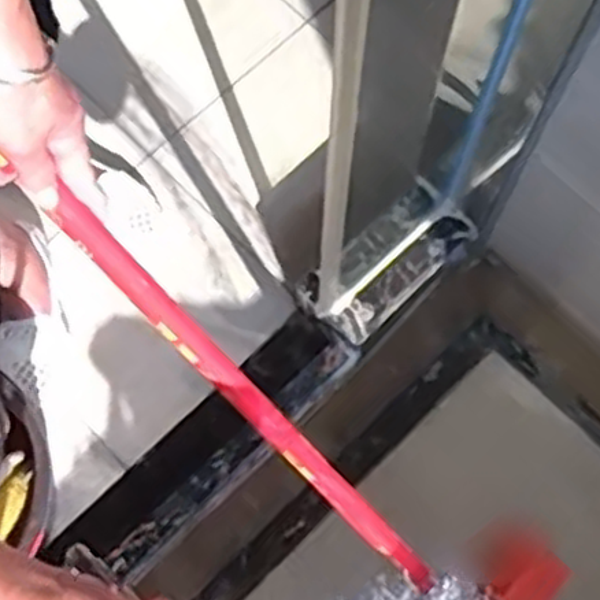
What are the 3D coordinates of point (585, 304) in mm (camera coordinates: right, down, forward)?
(333, 6, 1077)

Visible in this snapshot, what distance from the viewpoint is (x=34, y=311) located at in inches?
43.58

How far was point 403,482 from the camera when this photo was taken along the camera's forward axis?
109.2cm

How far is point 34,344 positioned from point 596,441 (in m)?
0.690

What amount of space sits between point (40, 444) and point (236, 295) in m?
0.339

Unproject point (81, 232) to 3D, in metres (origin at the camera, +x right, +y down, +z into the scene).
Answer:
(-0.137, -0.042, 0.569)

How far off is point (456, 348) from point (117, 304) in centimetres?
43.6

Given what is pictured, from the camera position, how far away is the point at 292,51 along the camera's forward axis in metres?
1.255

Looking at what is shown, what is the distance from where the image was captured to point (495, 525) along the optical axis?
1.073 metres

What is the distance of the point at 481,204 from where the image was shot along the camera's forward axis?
1068mm

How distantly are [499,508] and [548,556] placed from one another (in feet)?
0.246

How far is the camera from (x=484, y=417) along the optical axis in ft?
3.664

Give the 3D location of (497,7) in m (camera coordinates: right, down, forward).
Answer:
(0.273, -0.405, 1.274)

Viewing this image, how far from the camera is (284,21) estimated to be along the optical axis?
129.1cm

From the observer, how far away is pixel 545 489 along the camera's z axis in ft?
3.555

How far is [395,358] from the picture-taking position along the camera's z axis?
116.6 centimetres

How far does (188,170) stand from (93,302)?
0.220 meters

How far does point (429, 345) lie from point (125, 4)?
25.62 inches
